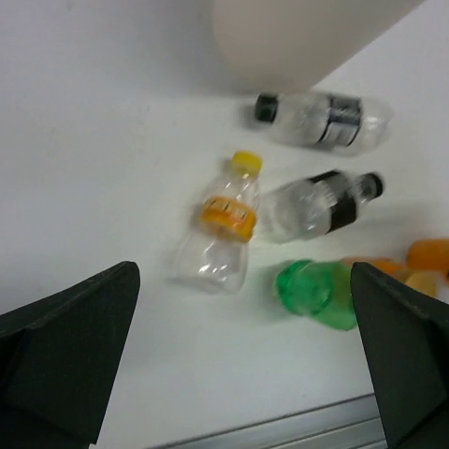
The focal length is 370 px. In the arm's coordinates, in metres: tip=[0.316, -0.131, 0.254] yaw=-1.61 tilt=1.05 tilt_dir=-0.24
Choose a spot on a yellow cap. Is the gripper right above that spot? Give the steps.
Yellow cap: at (246, 161)
Spot straight below the gripper: (176, 275)
Error right in the picture ≈ 0.064 m
Error up in the picture ≈ 0.117 m
Picture right, in the arm's axes = (cos(yaw), sin(yaw)) = (cos(-1.61), sin(-1.61)) = (-0.039, -0.999)
Picture up, in the arm's axes = (-sin(yaw), cos(yaw)) = (0.999, -0.039)
Move = error right * picture right + error up * picture up = 0.064 * (-0.039, -0.999) + 0.117 * (0.999, -0.039) = (0.114, -0.068) m
New position = tip + move = (0.316, -0.131) + (0.114, -0.068) = (0.430, -0.199) m
Length of the move = sqrt(0.114^2 + (-0.068)^2) = 0.133 m
Lined up (within 0.02 m)? 0.133 >= 0.02, so no
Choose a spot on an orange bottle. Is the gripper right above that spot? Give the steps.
Orange bottle: at (433, 254)
Spot straight below the gripper: (176, 275)
Error right in the picture ≈ 0.296 m
Error up in the picture ≈ 0.023 m
Picture right, in the arm's axes = (cos(yaw), sin(yaw)) = (cos(-1.61), sin(-1.61)) = (-0.039, -0.999)
Picture up, in the arm's axes = (-sin(yaw), cos(yaw)) = (0.999, -0.039)
Move = error right * picture right + error up * picture up = 0.296 * (-0.039, -0.999) + 0.023 * (0.999, -0.039) = (0.011, -0.297) m
New position = tip + move = (0.316, -0.131) + (0.011, -0.297) = (0.327, -0.428) m
Length of the move = sqrt(0.011^2 + (-0.297)^2) = 0.297 m
Lined up (within 0.02 m)? 0.297 >= 0.02, so no
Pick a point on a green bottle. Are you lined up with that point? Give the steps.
Green bottle: at (312, 289)
Spot straight below the gripper: (176, 275)
Error right in the picture ≈ 0.113 m
Error up in the picture ≈ -0.014 m
Picture right, in the arm's axes = (cos(yaw), sin(yaw)) = (cos(-1.61), sin(-1.61)) = (-0.039, -0.999)
Picture up, in the arm's axes = (-sin(yaw), cos(yaw)) = (0.999, -0.039)
Move = error right * picture right + error up * picture up = 0.113 * (-0.039, -0.999) + (-0.014) * (0.999, -0.039) = (-0.018, -0.112) m
New position = tip + move = (0.316, -0.131) + (-0.018, -0.112) = (0.298, -0.243) m
Length of the move = sqrt((-0.018)^2 + (-0.112)^2) = 0.113 m
Lined up (within 0.02 m)? 0.113 >= 0.02, so no
